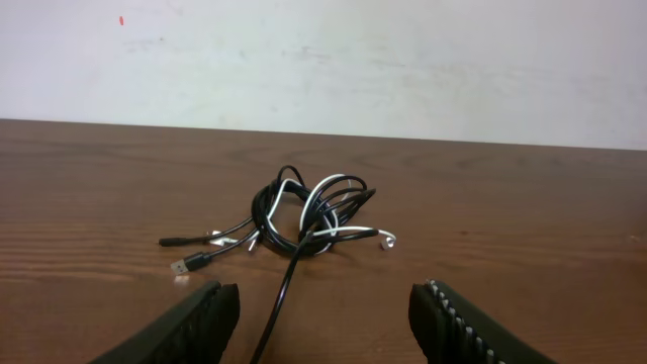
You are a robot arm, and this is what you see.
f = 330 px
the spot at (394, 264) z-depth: 351 mm
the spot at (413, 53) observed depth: 559 mm
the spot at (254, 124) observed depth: 592 mm
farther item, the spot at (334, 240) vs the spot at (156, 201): the spot at (156, 201)
